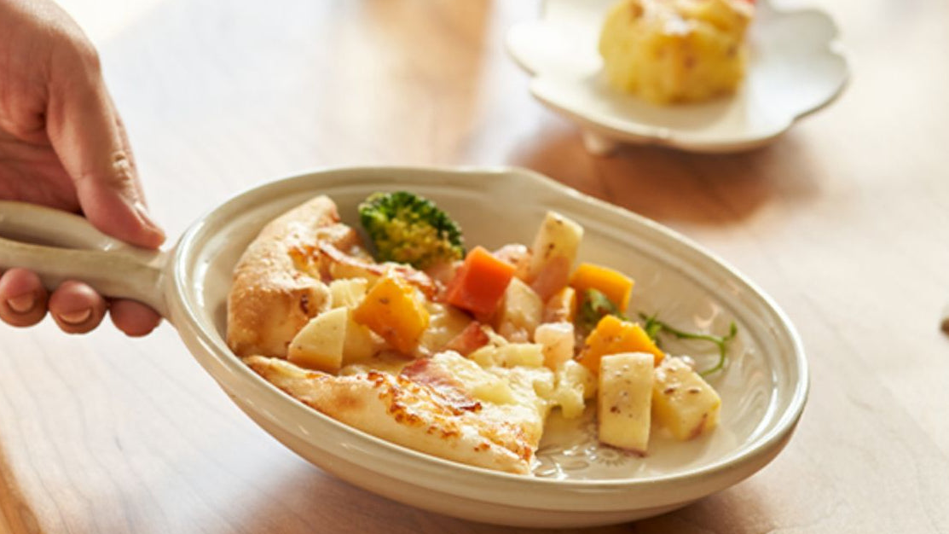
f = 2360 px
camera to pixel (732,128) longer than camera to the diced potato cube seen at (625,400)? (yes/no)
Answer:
Yes
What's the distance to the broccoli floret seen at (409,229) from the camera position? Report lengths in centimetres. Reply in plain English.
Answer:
The depth of the broccoli floret seen at (409,229) is 79.2 centimetres.
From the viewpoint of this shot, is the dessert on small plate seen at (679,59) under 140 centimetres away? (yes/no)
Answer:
Yes
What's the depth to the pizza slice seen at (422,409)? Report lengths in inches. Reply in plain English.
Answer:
Measured from the camera, the pizza slice seen at (422,409) is 27.4 inches away.
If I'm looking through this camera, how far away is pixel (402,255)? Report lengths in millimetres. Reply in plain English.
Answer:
Pixel (402,255) sits 789 millimetres from the camera.
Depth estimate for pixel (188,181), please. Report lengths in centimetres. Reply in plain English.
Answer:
Along the camera's viewing axis, pixel (188,181) is 91.5 centimetres out.
